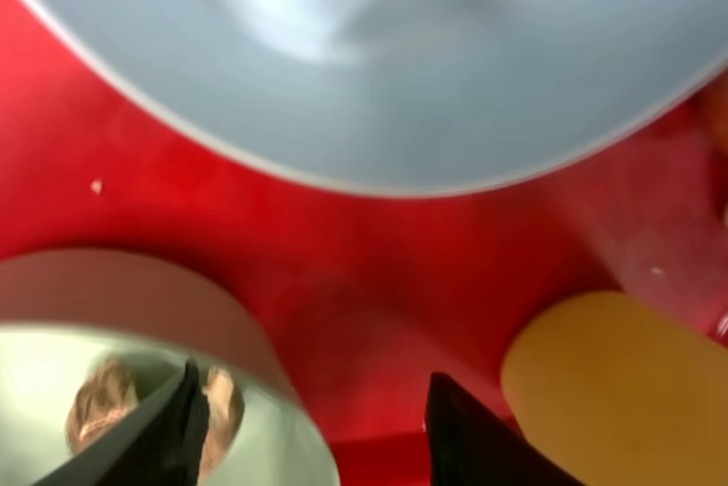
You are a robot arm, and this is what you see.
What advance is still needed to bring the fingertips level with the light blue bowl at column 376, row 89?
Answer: Approx. 3.5 cm.
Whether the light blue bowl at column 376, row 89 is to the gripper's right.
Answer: Yes.
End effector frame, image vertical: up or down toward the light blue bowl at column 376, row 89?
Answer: Up.
